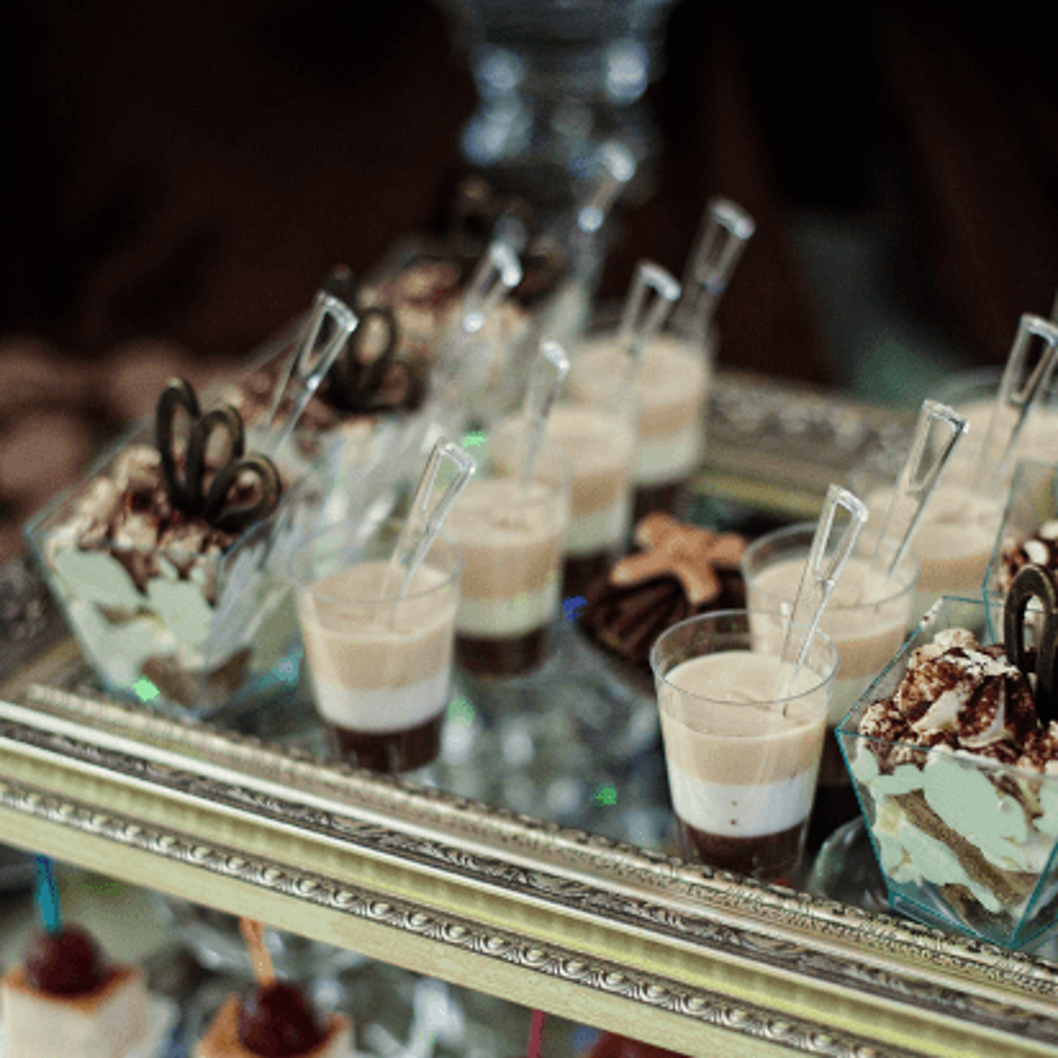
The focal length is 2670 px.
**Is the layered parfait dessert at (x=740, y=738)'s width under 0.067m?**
yes

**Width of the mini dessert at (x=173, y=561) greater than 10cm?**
no

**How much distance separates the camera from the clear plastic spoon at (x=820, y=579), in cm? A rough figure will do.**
Its depth is about 63cm.

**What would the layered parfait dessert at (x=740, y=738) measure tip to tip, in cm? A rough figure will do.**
close to 6cm

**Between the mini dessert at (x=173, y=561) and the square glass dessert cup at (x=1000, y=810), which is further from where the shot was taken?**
The mini dessert lies farther out.

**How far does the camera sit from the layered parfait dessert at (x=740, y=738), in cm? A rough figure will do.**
61cm.

